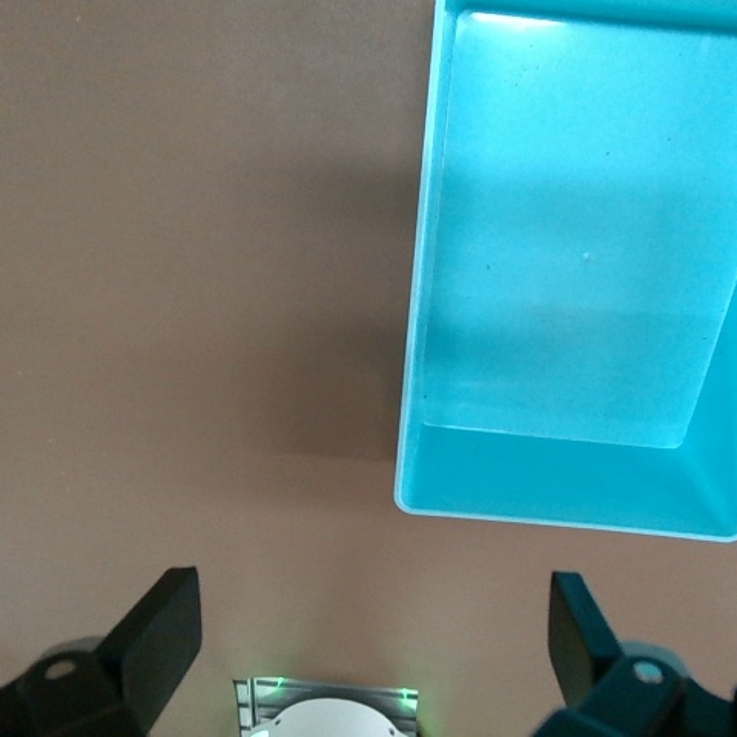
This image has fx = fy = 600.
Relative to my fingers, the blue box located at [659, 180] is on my right.
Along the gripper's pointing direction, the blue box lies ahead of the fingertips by 25 cm.
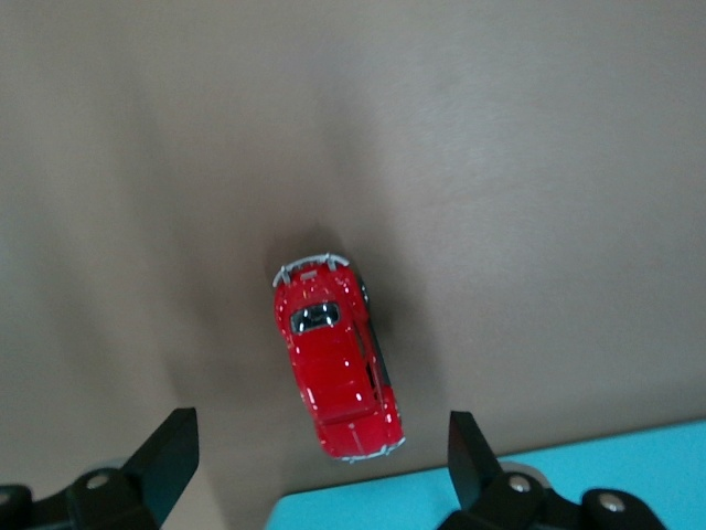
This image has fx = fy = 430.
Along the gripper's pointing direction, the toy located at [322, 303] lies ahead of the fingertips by 3 cm.
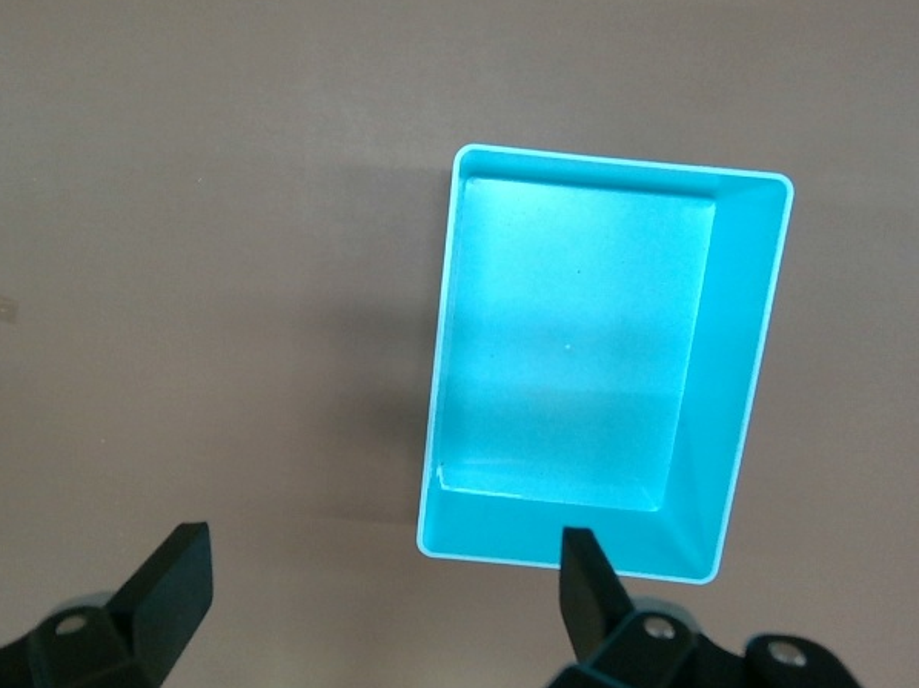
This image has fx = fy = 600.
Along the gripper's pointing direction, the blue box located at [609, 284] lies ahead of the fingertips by 37 cm.
